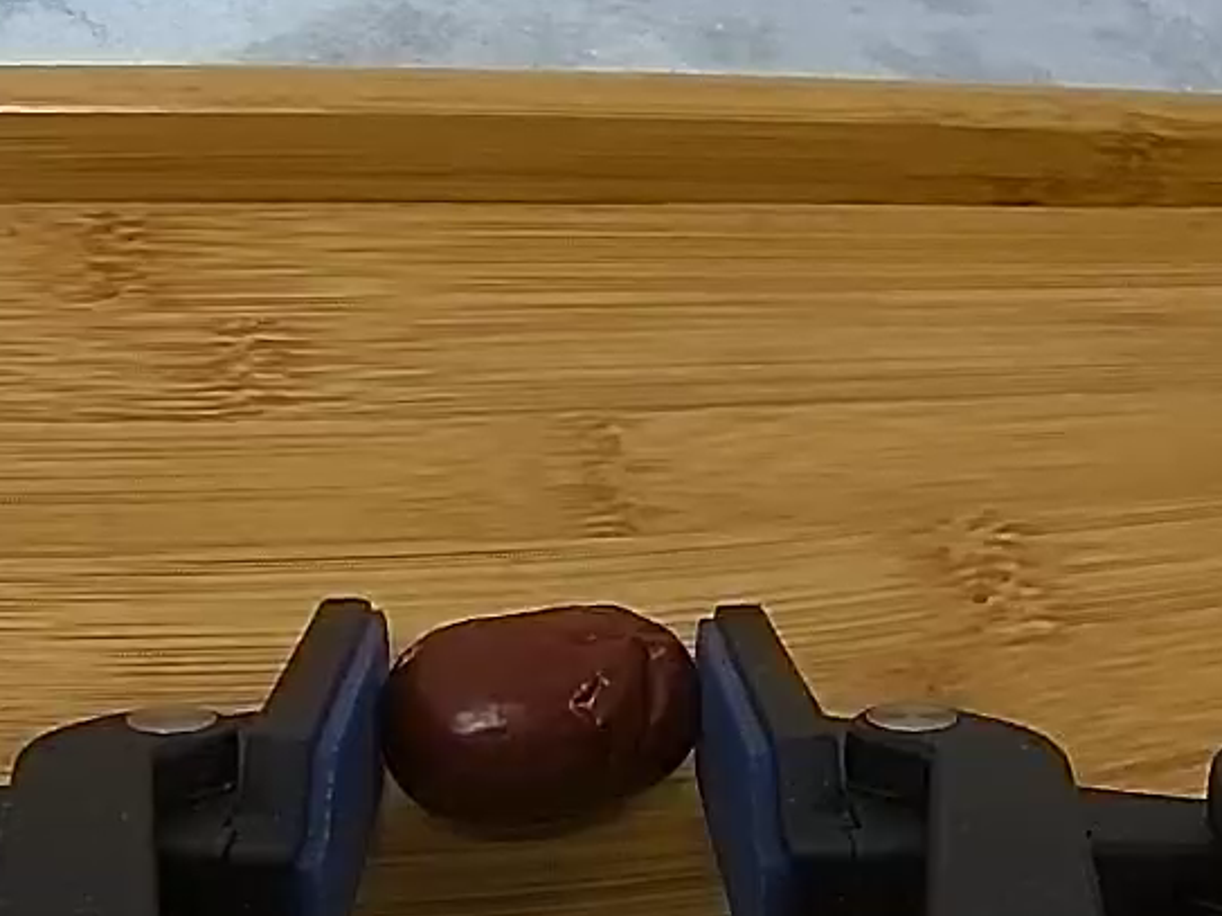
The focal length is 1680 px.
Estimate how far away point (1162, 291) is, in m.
0.255
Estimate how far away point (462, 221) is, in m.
0.245
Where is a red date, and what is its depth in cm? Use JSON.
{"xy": [541, 721], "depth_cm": 14.0}
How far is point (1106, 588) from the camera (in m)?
0.203
